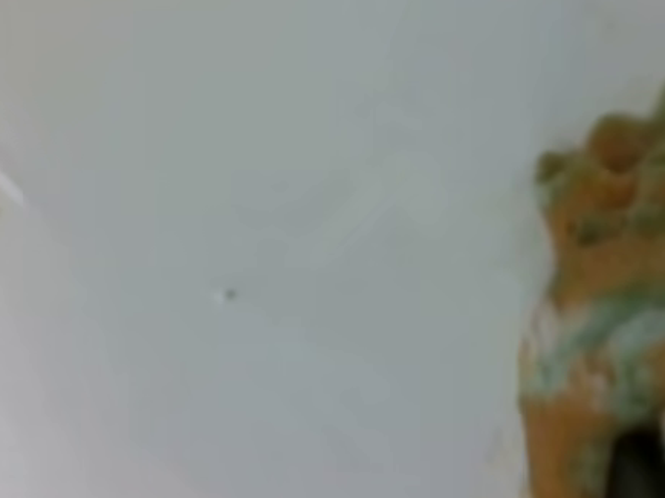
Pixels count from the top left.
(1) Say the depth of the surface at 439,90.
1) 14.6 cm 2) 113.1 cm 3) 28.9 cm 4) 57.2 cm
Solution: 1
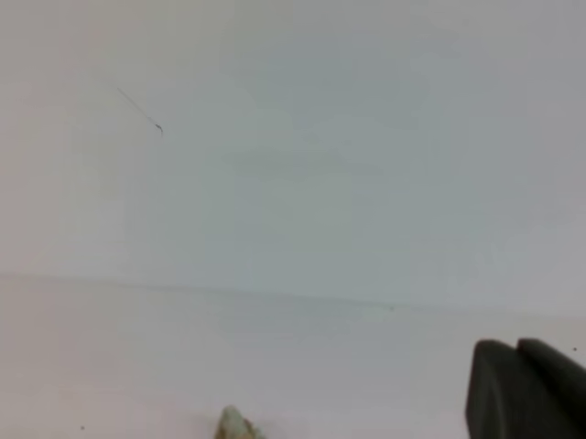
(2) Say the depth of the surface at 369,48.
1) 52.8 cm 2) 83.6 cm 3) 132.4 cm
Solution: 1
